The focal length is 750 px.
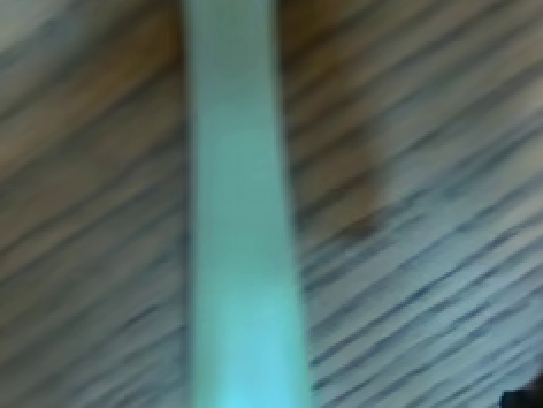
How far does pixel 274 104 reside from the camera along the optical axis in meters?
0.116

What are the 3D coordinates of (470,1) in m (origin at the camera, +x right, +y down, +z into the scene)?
(0.029, -0.030, 0.114)

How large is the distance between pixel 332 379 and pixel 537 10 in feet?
0.229

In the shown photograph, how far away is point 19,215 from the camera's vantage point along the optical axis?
11.9cm

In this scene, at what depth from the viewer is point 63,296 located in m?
0.125

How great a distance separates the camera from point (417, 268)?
12.9cm

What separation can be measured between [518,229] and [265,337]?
0.046 m

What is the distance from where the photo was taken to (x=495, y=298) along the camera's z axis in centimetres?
13.3

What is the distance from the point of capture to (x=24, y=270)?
12.3cm

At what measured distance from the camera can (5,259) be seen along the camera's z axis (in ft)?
0.400

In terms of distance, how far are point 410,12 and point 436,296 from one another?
0.158 feet

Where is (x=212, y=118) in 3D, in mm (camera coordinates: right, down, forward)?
(-9, -13, 116)

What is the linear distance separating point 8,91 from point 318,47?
1.90 inches

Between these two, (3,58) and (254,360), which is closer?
(3,58)

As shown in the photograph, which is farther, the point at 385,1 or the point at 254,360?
the point at 254,360

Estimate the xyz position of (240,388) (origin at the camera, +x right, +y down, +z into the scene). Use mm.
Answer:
(-6, 32, 134)

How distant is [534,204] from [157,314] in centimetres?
6.5

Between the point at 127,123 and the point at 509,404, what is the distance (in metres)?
0.066

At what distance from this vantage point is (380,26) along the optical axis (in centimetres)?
11.4

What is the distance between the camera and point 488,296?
0.434 ft
